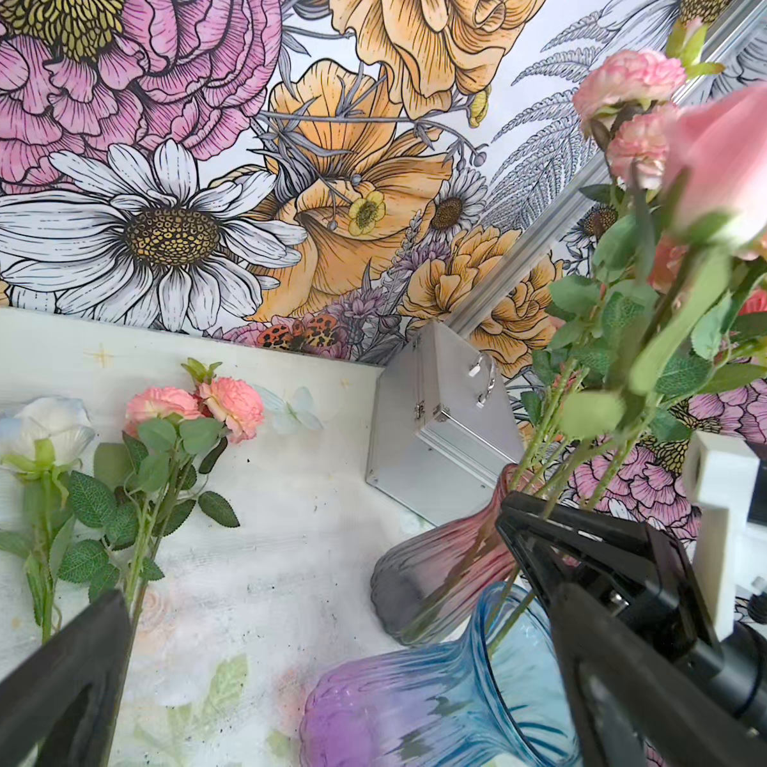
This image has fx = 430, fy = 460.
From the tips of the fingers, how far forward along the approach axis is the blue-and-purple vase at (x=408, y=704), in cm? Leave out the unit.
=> 10.8
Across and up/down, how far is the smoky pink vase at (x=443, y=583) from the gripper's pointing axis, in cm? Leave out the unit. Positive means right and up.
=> (10.2, -30.0)
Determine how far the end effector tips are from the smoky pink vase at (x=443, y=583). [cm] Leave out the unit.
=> 40.1
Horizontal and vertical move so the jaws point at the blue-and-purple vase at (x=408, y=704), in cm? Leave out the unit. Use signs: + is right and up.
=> (4.4, -24.2)
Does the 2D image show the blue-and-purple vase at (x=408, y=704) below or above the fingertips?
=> below
